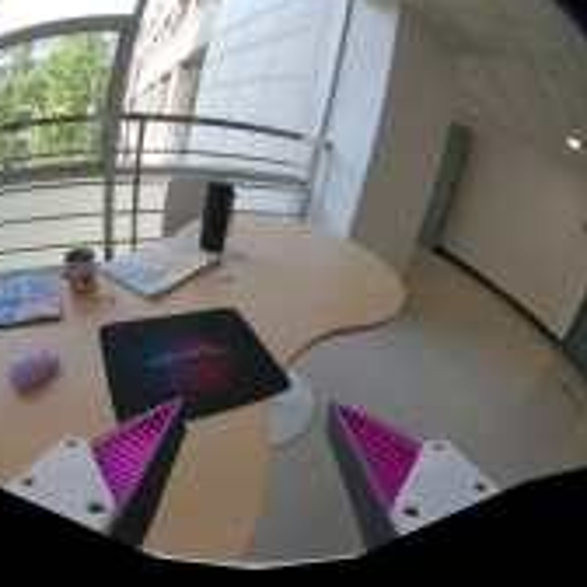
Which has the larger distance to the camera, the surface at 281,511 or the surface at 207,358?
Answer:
the surface at 281,511
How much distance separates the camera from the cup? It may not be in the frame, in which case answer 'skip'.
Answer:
20.5 in
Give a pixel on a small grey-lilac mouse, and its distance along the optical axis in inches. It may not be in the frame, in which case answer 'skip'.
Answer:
33,368, 13.1 in
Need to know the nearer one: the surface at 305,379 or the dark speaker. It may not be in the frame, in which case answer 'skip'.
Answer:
the dark speaker
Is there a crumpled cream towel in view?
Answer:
no
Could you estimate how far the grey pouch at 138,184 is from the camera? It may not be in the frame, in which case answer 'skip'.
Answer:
skip
